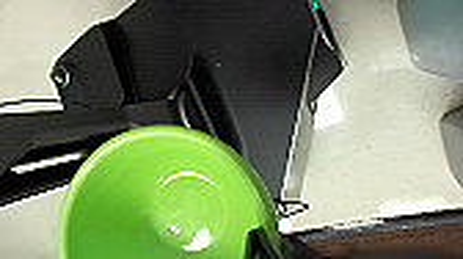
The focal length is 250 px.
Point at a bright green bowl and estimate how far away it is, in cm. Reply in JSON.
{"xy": [166, 199], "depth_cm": 19.0}
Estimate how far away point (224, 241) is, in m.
0.18
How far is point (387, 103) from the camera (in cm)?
62.6
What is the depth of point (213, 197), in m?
0.18
